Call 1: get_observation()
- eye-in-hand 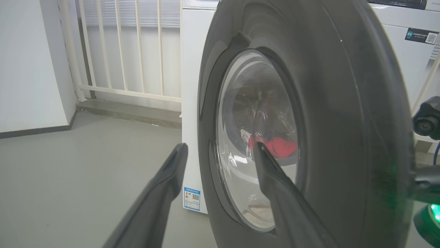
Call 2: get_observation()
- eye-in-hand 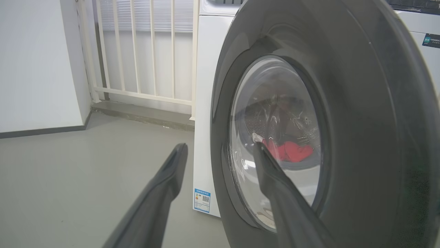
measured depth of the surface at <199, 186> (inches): 23.3
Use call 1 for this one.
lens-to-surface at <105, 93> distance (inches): 50.0
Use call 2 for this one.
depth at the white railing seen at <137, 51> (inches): 43.1
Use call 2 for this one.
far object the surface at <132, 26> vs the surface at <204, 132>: surface at <132, 26>
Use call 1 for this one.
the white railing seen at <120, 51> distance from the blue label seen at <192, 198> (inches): 39.9
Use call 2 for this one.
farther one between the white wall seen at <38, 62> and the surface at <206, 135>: white wall seen at <38, 62>
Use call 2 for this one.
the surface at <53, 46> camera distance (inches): 37.7
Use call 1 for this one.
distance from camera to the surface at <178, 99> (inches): 46.3
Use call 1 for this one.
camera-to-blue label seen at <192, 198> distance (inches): 23.9
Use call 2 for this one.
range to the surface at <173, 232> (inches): 22.4
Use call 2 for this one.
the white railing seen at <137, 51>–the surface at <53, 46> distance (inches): 19.1
